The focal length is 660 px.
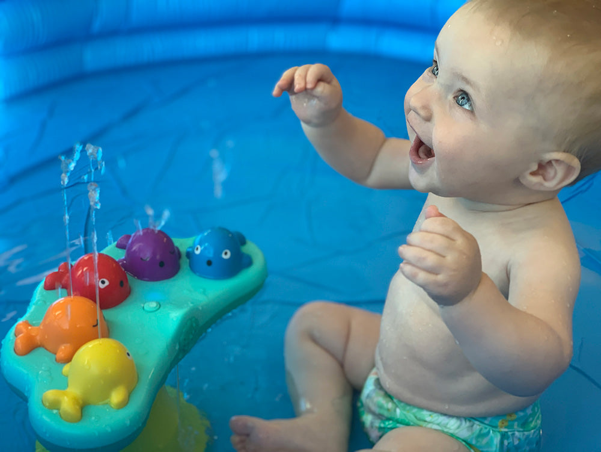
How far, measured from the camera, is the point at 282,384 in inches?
41.8

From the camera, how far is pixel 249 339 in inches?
45.0

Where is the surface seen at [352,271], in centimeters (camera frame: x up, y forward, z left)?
(-9, 133, -11)

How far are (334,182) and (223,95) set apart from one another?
0.55m

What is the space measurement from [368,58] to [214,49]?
0.54 meters

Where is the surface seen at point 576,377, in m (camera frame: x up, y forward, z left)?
(-0.25, 1.07, -0.45)

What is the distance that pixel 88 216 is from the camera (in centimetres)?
95

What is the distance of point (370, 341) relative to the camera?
100 cm

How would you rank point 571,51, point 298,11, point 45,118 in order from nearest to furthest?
point 571,51 → point 45,118 → point 298,11

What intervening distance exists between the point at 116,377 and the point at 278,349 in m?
0.42

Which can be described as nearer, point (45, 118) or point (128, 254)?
point (128, 254)

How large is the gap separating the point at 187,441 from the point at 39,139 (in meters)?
1.00

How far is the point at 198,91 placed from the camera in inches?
78.2

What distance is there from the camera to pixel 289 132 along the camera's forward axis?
1.82 meters

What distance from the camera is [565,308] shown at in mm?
671

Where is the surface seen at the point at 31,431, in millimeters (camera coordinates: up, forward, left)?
(-288, 926, 379)

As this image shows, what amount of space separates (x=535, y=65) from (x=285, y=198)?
0.97 meters

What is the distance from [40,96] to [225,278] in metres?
1.14

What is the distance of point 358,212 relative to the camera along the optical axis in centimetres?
152

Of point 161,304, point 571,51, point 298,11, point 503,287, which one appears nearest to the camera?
point 571,51

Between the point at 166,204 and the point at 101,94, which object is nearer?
the point at 166,204

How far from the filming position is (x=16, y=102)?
180 cm

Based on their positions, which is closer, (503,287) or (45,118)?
(503,287)
